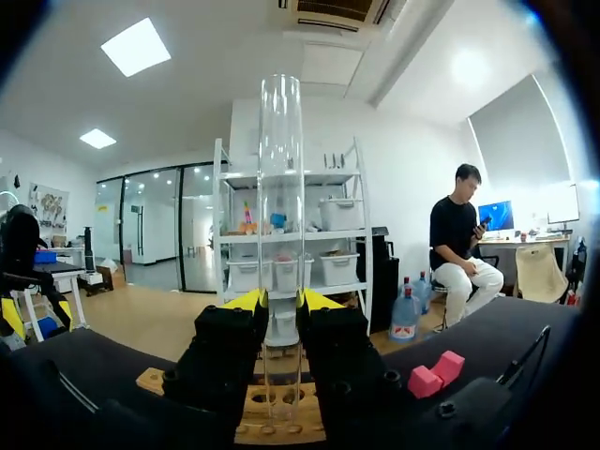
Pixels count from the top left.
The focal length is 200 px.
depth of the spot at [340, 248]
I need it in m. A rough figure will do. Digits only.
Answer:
1.9
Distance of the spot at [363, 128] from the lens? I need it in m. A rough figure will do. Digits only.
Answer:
2.0
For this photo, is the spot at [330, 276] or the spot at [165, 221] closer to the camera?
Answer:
spot at [330, 276]
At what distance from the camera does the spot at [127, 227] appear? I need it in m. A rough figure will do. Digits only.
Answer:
3.3
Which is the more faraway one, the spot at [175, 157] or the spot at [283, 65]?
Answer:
spot at [175, 157]
